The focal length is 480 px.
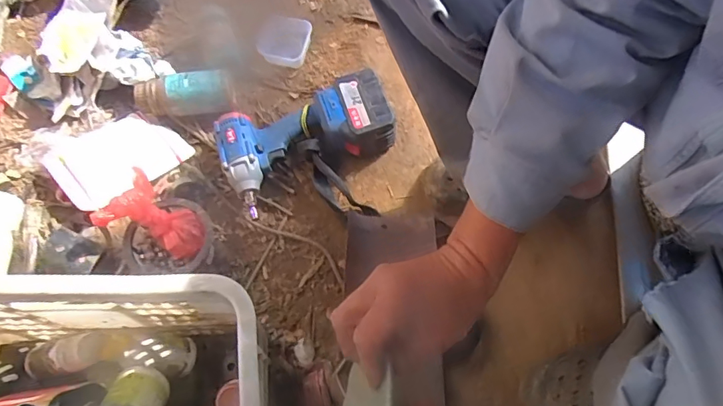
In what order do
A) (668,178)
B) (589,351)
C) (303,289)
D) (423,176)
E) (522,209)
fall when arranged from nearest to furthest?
1. (668,178)
2. (522,209)
3. (589,351)
4. (303,289)
5. (423,176)

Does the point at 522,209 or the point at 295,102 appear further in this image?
the point at 295,102

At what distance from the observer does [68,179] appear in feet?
2.381

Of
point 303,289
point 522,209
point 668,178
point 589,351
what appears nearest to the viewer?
point 668,178

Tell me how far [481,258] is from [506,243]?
0.98 inches

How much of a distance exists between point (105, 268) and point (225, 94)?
330mm

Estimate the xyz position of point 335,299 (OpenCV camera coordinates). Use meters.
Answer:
(-0.036, 0.135, 0.676)

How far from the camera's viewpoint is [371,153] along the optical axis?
74.1cm

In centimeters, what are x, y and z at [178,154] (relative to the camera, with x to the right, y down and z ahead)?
(-29.3, -7.8, 77.0)

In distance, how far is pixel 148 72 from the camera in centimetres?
83.4

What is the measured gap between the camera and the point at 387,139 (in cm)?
72.9

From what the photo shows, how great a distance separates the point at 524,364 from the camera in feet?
2.135

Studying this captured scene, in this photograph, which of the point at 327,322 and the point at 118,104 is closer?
the point at 327,322

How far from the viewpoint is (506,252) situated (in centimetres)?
40.0

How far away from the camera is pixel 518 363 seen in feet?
2.139

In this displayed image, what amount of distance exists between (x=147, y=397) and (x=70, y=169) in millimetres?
389

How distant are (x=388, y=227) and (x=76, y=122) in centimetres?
54.6

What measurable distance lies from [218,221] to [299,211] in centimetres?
13.0

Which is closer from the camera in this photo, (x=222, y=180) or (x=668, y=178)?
(x=668, y=178)

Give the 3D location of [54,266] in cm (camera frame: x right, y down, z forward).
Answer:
(-41.3, 8.6, 64.9)

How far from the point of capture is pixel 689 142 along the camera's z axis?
274 millimetres

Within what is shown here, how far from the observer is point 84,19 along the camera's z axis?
0.803 meters

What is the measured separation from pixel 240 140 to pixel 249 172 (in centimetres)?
5.4
